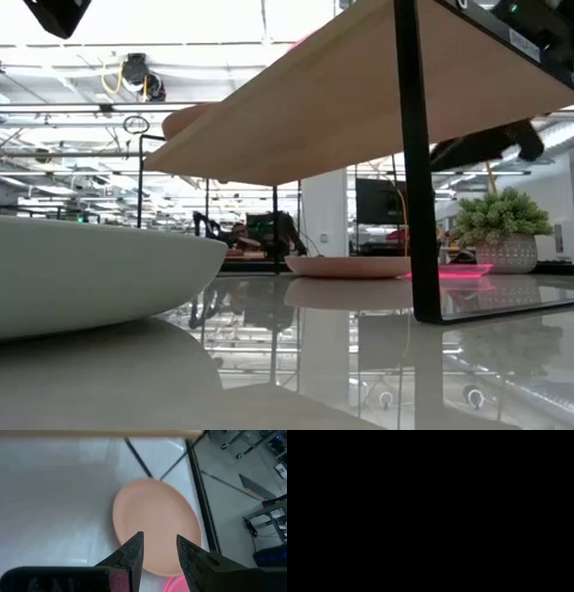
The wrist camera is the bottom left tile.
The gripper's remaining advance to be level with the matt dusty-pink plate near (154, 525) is 7 in.
